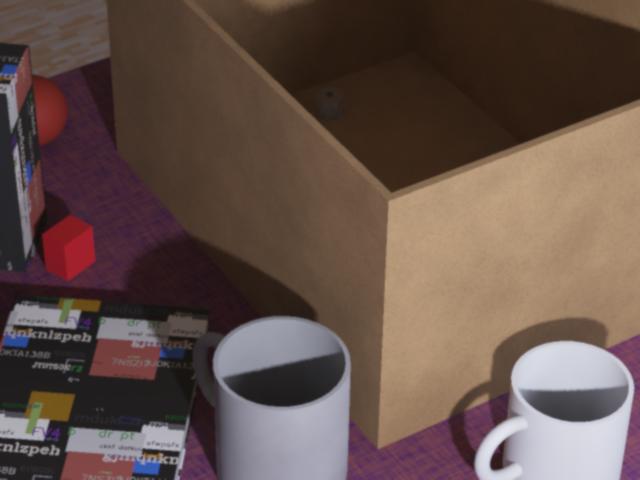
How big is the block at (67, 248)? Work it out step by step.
True size ≈ 4.5 cm
Endpoints: (45, 264), (92, 231)
Apparent size = sqrt((92 - 45)^2 + (264 - 231)^2) = 57 px
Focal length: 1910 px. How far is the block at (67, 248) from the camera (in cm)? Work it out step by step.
Distance from the camera = focal length * true size / apparent size = 1910 * 4.5 / 57 = 150.8 cm
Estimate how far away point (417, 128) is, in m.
1.613
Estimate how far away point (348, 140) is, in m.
1.599
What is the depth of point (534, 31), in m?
1.523
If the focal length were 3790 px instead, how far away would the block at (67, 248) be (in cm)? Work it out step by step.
Distance from the camera = focal length * true size / apparent size = 3790 * 4.5 / 57 = 299.2 cm
